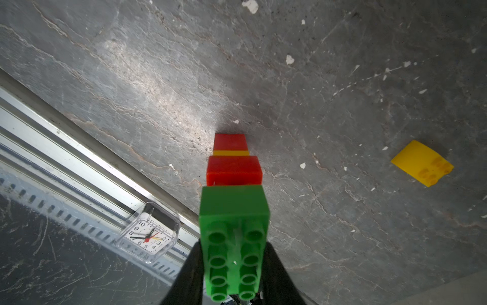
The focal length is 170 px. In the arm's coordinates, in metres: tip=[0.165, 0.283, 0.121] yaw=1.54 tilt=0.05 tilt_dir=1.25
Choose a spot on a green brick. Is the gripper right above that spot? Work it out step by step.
Green brick: pixel (234, 209)
Going straight down, the gripper lands at: (231, 152)
Gap right in the image ≈ -0.002 m
Gap up in the image ≈ 0.034 m, after correcting for the viewing angle (in raw pixels, the point is below the landing spot)
Image right, in the arm's axes = (cos(yaw), sin(yaw)) = (cos(1.54), sin(1.54)) = (0.031, 1.000)
Image up, in the arm's axes = (-sin(yaw), cos(yaw)) = (-1.000, 0.031)
Move = gap right * image right + gap up * image up = -0.002 * (0.031, 1.000) + 0.034 * (-1.000, 0.031) = (-0.034, -0.001) m
New position = tip + move = (0.165, 0.283) + (-0.034, -0.001) = (0.131, 0.282) m
Length of the move = sqrt((-0.034)^2 + (-0.001)^2) = 0.034 m
Lined up (within 0.02 m)? 0.034 >= 0.02, so no
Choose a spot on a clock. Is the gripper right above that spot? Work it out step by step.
Clock: pixel (148, 237)
Going straight down, the gripper lands at: (231, 152)
Gap right in the image ≈ -0.107 m
Gap up in the image ≈ -0.100 m
Image right, in the arm's axes = (cos(yaw), sin(yaw)) = (cos(1.54), sin(1.54)) = (0.031, 1.000)
Image up, in the arm's axes = (-sin(yaw), cos(yaw)) = (-1.000, 0.031)
Move = gap right * image right + gap up * image up = -0.107 * (0.031, 1.000) + (-0.100) * (-1.000, 0.031) = (0.097, -0.110) m
New position = tip + move = (0.165, 0.283) + (0.097, -0.110) = (0.262, 0.173) m
Length of the move = sqrt(0.097^2 + (-0.110)^2) = 0.147 m
Lined up (within 0.02 m)? 0.147 >= 0.02, so no
